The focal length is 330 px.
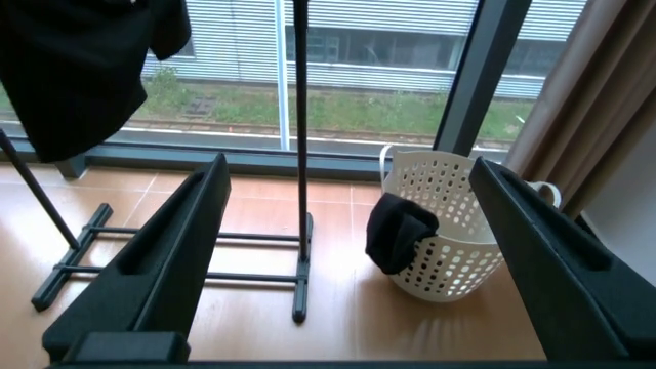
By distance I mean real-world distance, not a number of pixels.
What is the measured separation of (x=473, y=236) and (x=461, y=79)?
0.53 m

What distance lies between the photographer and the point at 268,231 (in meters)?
1.16

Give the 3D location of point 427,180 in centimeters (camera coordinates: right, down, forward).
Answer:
(33.5, -1.0, 111.4)

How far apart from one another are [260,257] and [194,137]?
0.60 m

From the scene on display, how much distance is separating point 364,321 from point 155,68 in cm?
110.9

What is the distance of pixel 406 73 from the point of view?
48.21 inches

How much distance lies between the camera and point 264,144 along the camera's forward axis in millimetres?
1349

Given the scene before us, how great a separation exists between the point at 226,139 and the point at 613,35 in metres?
1.30

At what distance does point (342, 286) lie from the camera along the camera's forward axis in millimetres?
990

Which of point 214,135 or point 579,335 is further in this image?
point 214,135

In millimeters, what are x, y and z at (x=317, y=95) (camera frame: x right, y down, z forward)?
(-39, -330, 1250)

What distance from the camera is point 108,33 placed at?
58.6cm

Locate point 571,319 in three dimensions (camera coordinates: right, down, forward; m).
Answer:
(0.086, 0.048, 0.116)

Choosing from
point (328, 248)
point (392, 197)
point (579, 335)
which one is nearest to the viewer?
point (579, 335)

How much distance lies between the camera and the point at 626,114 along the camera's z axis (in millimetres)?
1009

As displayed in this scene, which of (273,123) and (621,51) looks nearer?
(621,51)

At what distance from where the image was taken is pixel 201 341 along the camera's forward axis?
31.41 inches

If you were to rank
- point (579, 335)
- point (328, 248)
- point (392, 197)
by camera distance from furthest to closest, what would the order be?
point (328, 248), point (392, 197), point (579, 335)

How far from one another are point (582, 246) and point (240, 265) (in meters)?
0.98

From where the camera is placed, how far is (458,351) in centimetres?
85.4

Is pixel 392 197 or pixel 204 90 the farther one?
pixel 204 90

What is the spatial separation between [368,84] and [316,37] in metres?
0.25

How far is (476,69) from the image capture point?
110.9 centimetres
